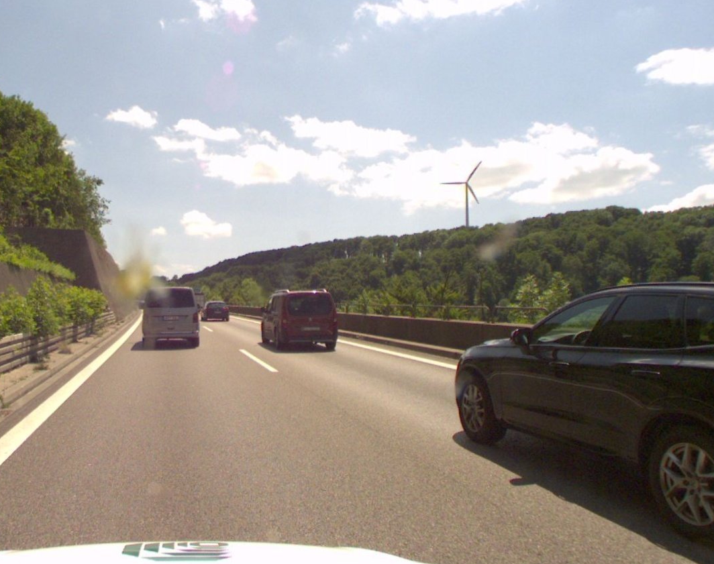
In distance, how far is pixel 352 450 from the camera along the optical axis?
680cm

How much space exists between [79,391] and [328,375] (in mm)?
5163

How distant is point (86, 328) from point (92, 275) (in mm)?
14813

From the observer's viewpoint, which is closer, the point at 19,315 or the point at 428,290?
the point at 19,315

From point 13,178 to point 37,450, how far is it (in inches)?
1899

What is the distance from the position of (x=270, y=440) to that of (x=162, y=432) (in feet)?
4.17

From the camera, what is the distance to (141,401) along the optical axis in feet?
30.4

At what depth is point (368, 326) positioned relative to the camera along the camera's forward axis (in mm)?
25973

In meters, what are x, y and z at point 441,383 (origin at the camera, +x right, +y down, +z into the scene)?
(1.32, 1.79, 12.53)

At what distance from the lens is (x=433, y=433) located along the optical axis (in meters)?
7.82

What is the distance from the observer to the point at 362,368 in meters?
14.8

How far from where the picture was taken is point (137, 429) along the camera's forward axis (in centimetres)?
722

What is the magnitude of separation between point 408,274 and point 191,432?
28.2 metres

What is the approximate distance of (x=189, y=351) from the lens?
18.9 meters

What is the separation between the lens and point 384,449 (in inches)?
267

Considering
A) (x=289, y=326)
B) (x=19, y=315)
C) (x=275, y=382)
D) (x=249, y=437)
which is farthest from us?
(x=289, y=326)

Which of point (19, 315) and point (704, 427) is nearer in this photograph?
point (704, 427)

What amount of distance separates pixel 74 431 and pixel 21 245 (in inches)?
1005

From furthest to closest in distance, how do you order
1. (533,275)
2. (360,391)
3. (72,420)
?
(533,275) > (360,391) > (72,420)

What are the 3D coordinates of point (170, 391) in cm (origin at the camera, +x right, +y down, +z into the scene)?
(-306, 179, 1029)

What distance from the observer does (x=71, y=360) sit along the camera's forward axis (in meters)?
15.0

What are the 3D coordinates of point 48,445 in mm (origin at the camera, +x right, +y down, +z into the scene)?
(-3192, 1697, 6192)

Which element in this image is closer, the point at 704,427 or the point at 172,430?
the point at 704,427
